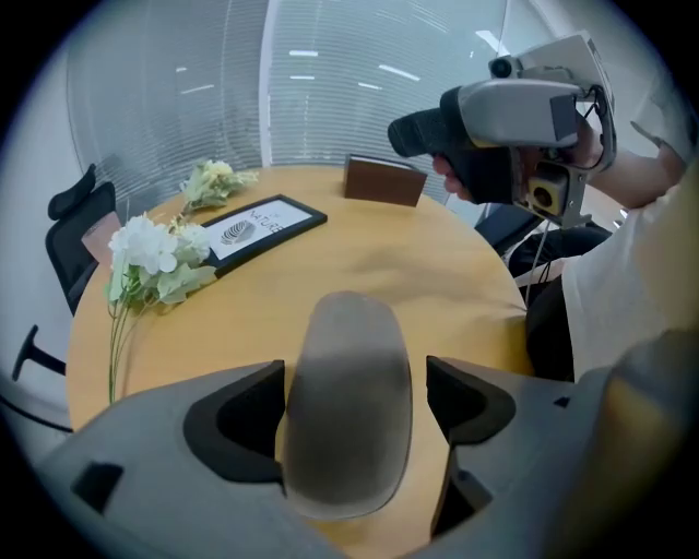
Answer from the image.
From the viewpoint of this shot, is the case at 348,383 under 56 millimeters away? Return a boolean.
false
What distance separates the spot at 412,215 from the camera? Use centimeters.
37.5 centimeters
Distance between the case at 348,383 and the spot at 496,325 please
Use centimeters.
23.2 centimeters
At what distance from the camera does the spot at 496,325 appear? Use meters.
0.187 meters
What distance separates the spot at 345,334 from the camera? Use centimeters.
9.9 centimeters
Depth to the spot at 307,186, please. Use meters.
0.418 meters
